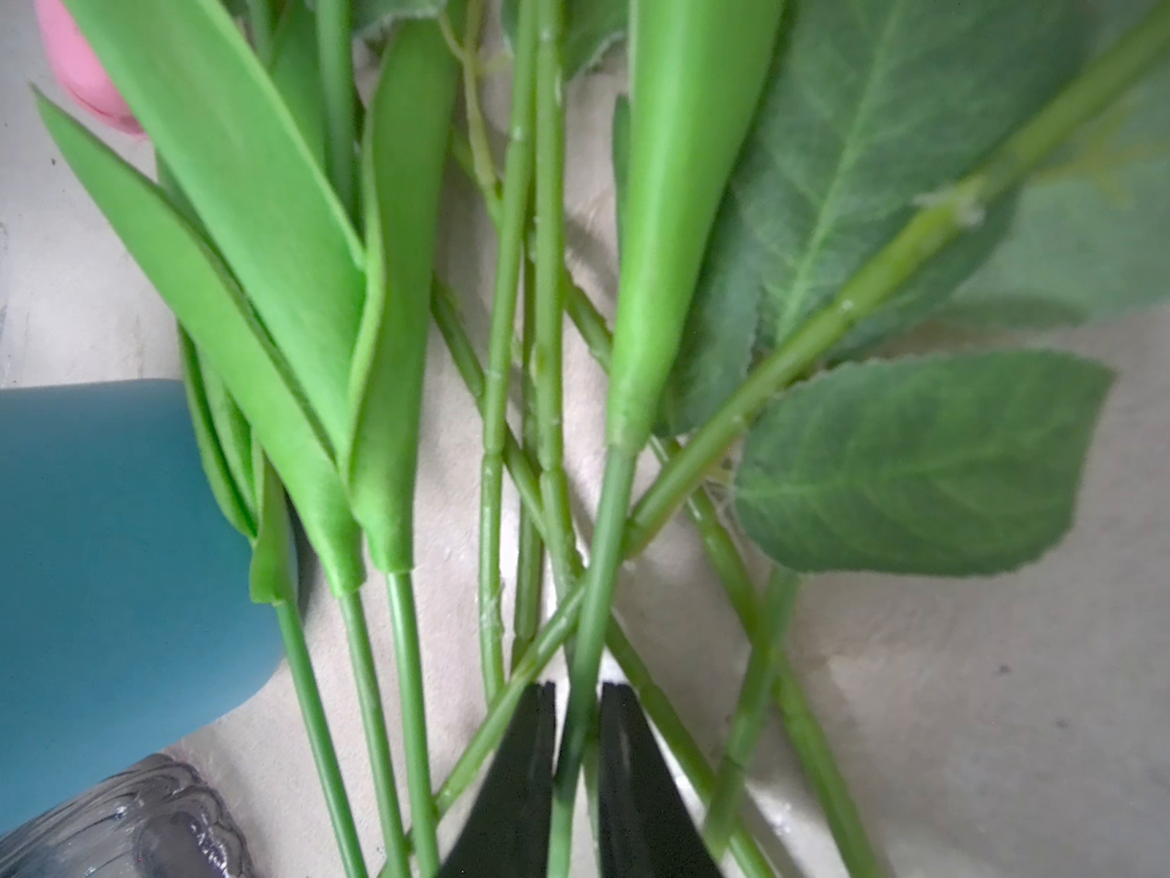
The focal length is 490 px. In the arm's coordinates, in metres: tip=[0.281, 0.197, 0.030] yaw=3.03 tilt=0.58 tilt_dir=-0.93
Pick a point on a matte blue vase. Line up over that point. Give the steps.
Matte blue vase: at (77, 632)
Going straight down, the gripper lands at: (577, 716)
Offset right in the image ≈ -0.099 m
Offset up in the image ≈ 0.010 m
Image right, in the arm's axes = (cos(yaw), sin(yaw)) = (cos(3.03), sin(3.03)) = (-0.994, 0.111)
Image up, in the arm's axes = (-sin(yaw), cos(yaw)) = (-0.111, -0.994)
Move = offset right × image right + offset up × image up = -0.099 × (-0.994, 0.111) + 0.010 × (-0.111, -0.994) = (0.097, -0.021) m
Target = tip + move = (0.281, 0.197) + (0.097, -0.021) = (0.378, 0.176) m
Length of the move = √(0.097² + (-0.021)²) = 0.099 m
Already lined up (within 0.02 m)? 0.099 ≥ 0.02, so no
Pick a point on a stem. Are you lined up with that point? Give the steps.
Stem: at (292, 629)
Going straight down, the gripper lands at: (577, 716)
Offset right in the image ≈ -0.084 m
Offset up in the image ≈ 0.000 m
Image right, in the arm's axes = (cos(yaw), sin(yaw)) = (cos(3.03), sin(3.03)) = (-0.994, 0.111)
Image up, in the arm's axes = (-sin(yaw), cos(yaw)) = (-0.111, -0.994)
Move = offset right × image right + offset up × image up = -0.084 × (-0.994, 0.111) + 0.000 × (-0.111, -0.994) = (0.083, -0.009) m
Target = tip + move = (0.281, 0.197) + (0.083, -0.009) = (0.364, 0.188) m
Length of the move = √(0.083² + (-0.009)²) = 0.083 m
Lined up (within 0.02 m)? 0.083 ≥ 0.02, so no
